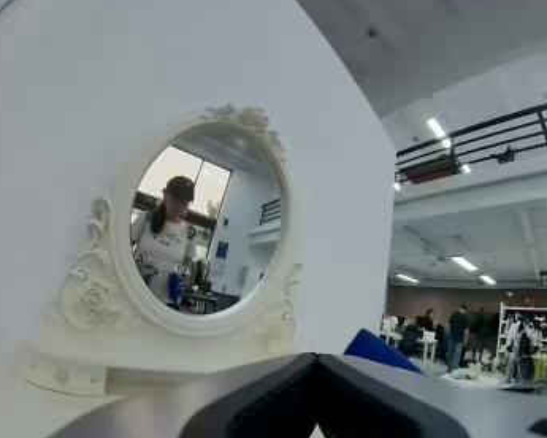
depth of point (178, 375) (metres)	0.47
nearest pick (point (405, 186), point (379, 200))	point (379, 200)
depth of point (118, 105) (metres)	0.60
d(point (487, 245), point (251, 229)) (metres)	4.81
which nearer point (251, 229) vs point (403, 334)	point (251, 229)
